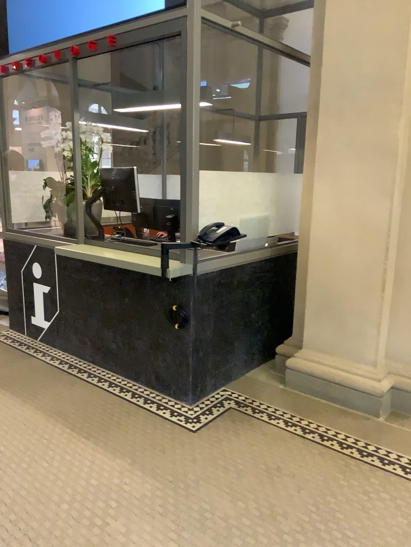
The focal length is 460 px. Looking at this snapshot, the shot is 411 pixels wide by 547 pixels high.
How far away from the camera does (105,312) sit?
11.8 feet

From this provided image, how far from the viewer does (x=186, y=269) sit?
2.90 m

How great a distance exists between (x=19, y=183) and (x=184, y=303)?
242 centimetres

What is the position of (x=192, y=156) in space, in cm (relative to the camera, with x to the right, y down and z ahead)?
(-9, -72, 283)

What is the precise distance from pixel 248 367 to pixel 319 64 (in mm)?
2289

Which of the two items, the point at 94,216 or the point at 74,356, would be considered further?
the point at 94,216

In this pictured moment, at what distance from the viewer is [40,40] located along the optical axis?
358 centimetres

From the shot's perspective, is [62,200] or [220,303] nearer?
[220,303]

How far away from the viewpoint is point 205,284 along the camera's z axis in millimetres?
3104

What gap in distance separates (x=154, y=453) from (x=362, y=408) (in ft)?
4.75

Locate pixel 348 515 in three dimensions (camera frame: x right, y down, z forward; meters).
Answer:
(0.67, 1.14, 2.14)

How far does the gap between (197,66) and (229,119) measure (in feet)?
3.11

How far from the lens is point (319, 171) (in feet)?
10.3

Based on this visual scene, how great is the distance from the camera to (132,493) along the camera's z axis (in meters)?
2.25

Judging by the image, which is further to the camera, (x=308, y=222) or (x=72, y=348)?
(x=72, y=348)

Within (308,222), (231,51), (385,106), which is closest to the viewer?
(385,106)

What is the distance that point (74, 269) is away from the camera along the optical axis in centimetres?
377

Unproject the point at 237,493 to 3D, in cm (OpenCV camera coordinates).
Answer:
(16, 110, 227)

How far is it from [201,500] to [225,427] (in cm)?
68

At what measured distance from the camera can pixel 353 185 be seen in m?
2.97

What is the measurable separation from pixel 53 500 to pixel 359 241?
2.32 metres

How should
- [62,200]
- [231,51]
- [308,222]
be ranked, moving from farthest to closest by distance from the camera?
[62,200], [231,51], [308,222]

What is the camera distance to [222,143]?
143 inches
